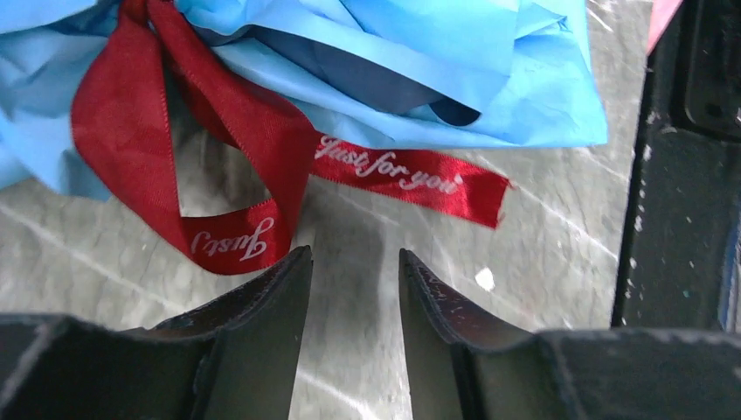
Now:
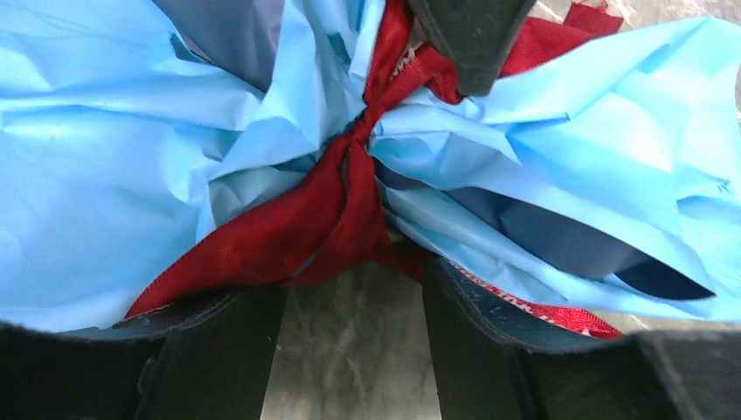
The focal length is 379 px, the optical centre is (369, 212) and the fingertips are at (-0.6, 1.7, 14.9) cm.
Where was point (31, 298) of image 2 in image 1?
out of view
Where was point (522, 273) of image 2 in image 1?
[353, 120]
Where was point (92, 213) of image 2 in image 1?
out of view
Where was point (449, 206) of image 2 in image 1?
[268, 59]
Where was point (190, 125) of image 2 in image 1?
out of view
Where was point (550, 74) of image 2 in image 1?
out of view
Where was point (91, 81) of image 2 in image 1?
out of view
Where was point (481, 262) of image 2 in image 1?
[319, 116]
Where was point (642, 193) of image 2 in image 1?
[482, 34]
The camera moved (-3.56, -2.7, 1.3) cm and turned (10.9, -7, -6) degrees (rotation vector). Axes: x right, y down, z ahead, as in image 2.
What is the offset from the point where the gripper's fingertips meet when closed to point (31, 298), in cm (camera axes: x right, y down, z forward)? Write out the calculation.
Same point in image 1: out of view, so can't triangulate
Depth ≈ 13.3 cm
Right of the camera ≈ -12.0 cm
Down from the camera ≈ 3.1 cm
From the fingertips = (right, down, depth) - fingertips = (-12.0, 3.1, 13.3) - (-0.6, 1.7, 14.9) = (-11.4, 1.4, -1.6) cm
Between the fingers? no
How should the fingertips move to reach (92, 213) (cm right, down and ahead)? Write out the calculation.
Same point in image 1: out of view, so can't triangulate
Depth ≈ 13.6 cm
Right of the camera ≈ -10.1 cm
Down from the camera ≈ 0.1 cm
From the fingertips = (right, down, depth) - fingertips = (-10.1, 0.1, 13.6) - (-0.6, 1.7, 14.9) = (-9.5, -1.6, -1.3) cm
Between the fingers? no
